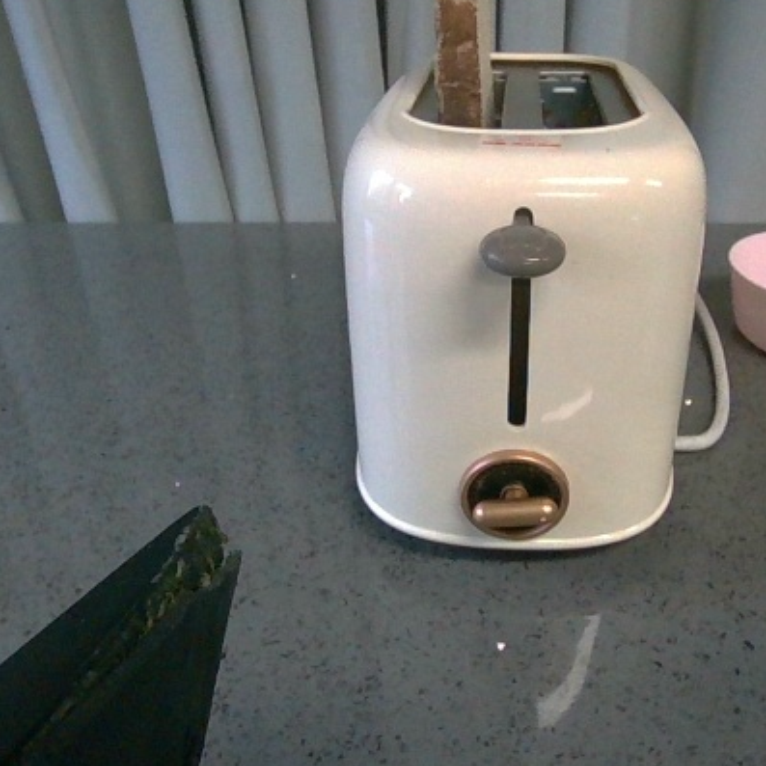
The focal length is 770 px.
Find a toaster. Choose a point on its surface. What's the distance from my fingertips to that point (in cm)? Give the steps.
Where the fingertips would meet: at (528, 515), depth ≈ 10.2 cm
Toaster: at (523, 253), depth ≈ 20.6 cm
Forward = object depth - fingertip depth = 20.6 - 10.2 = 10.4 cm
Right of the fingertips ≈ 0.8 cm
Down from the fingertips ≈ -4.8 cm
Straight-line distance = √(forward² + right² + down²) = √(10.4² + 0.8² + (-4.8)²) = 11.5 cm
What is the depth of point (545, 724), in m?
0.242
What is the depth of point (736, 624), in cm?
27.6
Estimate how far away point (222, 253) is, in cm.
58.1
